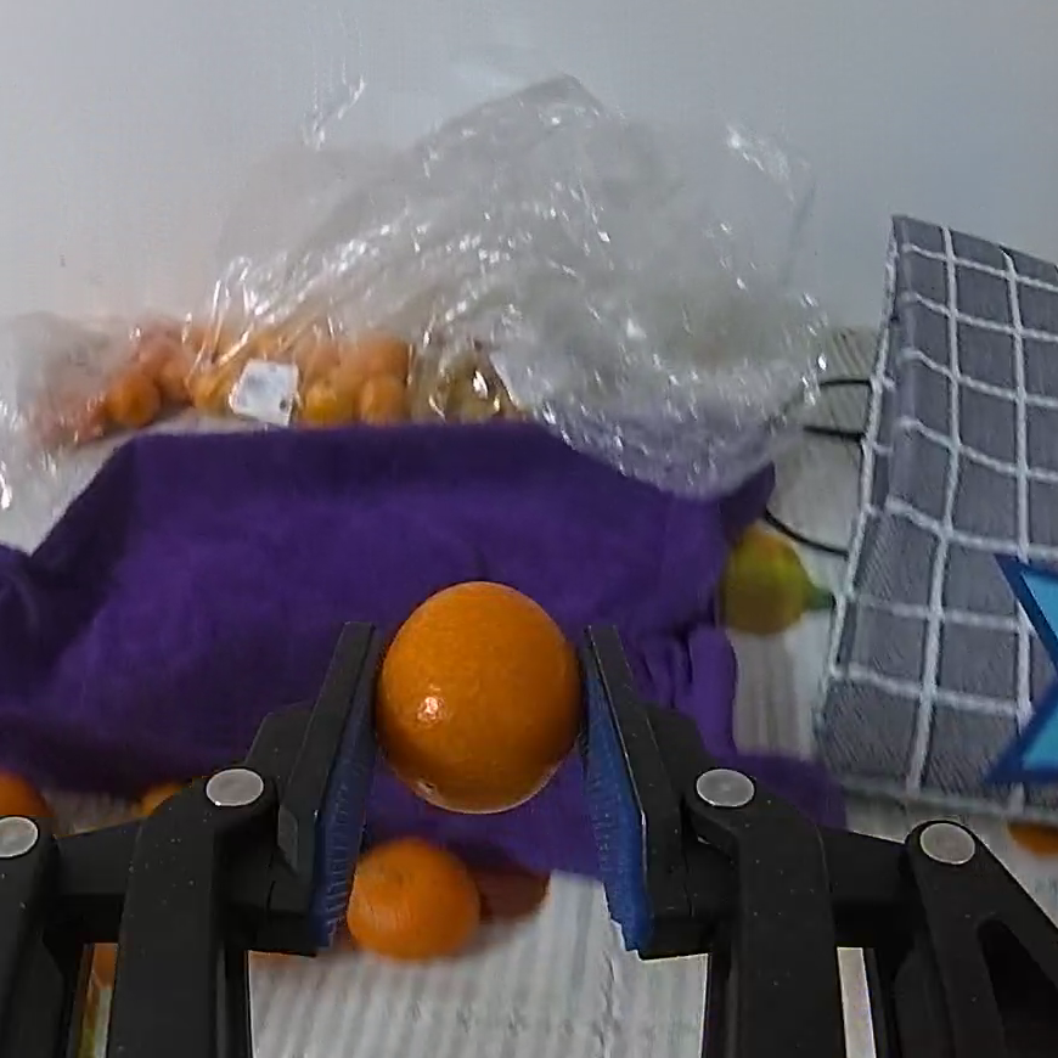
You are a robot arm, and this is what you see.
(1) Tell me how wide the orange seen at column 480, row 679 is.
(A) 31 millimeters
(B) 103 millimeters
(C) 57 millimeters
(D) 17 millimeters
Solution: (A)
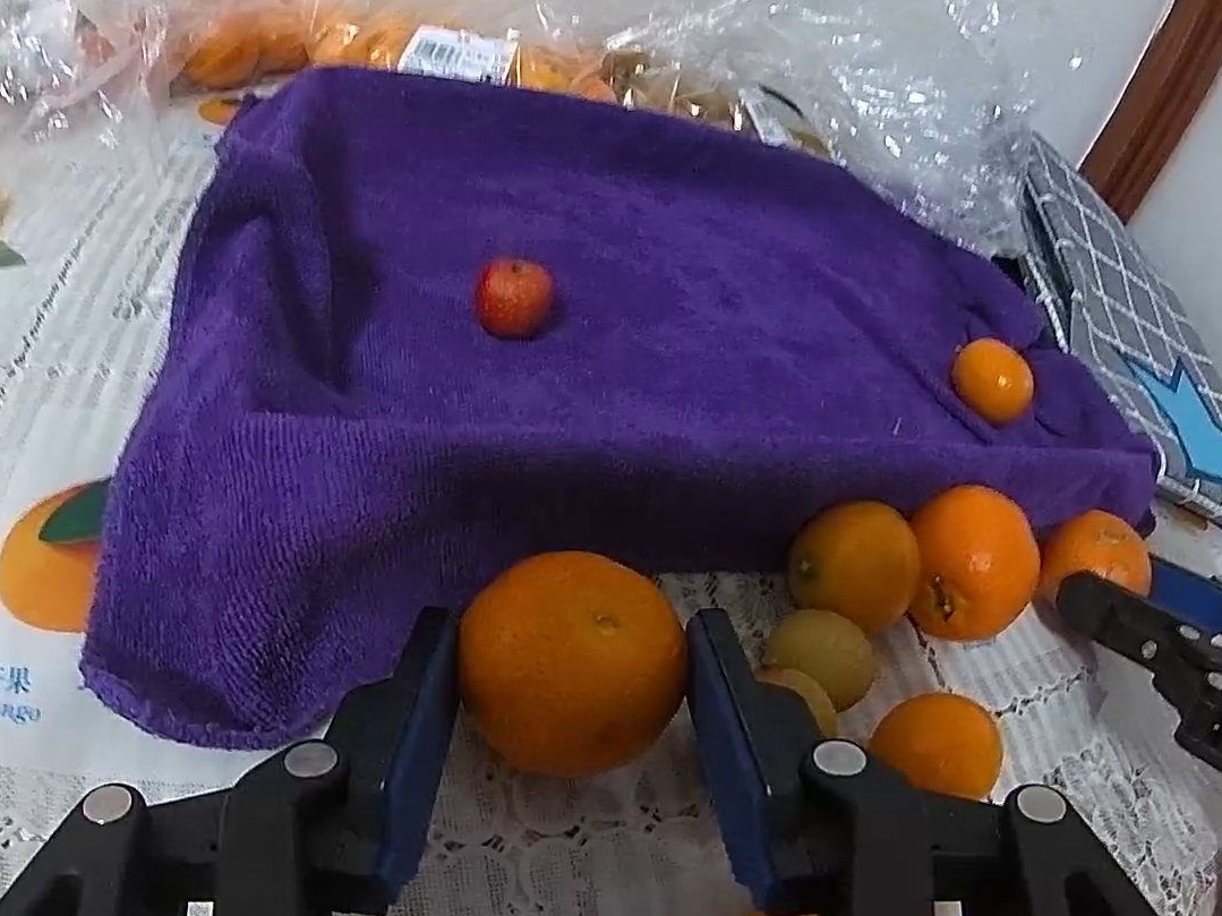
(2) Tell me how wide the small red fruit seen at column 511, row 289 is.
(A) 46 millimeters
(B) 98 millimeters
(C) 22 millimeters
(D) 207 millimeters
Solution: (C)
